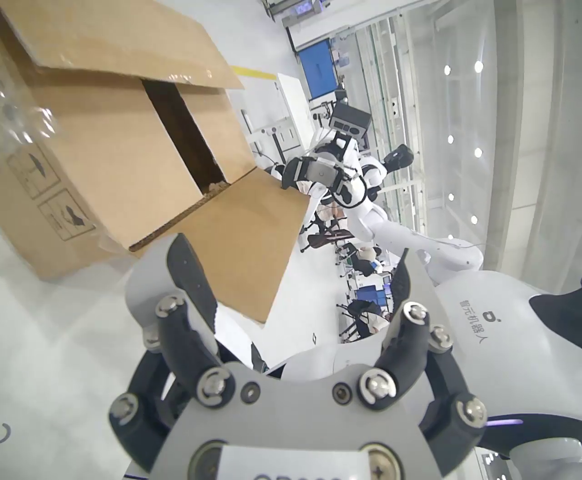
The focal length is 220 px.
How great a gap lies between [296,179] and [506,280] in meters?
0.447

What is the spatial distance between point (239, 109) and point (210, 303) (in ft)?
8.397

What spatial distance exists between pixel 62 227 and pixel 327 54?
667.7 cm

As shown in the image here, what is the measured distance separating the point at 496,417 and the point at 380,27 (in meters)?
6.999

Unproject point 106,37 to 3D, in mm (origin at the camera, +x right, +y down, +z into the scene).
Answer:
(-139, -148, 142)

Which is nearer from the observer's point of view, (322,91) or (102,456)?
(102,456)

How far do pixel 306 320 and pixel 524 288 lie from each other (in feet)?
9.035

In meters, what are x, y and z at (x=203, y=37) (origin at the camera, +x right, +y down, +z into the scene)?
(-0.130, -0.282, 0.284)

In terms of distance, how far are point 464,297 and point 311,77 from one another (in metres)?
6.489

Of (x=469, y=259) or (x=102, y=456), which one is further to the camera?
(x=469, y=259)

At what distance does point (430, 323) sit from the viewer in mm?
79

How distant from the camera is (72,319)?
9.29 inches

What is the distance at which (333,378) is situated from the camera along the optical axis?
0.197 ft

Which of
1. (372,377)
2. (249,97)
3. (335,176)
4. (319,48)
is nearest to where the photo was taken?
(372,377)

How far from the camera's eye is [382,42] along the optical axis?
15.864 ft

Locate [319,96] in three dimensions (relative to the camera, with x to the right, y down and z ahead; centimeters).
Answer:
(58.7, -369.2, 547.7)

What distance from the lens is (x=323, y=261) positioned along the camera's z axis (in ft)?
13.698

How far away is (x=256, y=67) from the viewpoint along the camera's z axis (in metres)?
2.890

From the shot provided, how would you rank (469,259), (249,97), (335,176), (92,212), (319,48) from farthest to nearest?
1. (319,48)
2. (249,97)
3. (469,259)
4. (335,176)
5. (92,212)

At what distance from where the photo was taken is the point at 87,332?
0.810ft

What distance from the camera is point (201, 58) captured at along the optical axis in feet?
0.841

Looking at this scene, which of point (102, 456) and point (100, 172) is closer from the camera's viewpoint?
point (100, 172)

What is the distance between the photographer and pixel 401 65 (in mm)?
4962
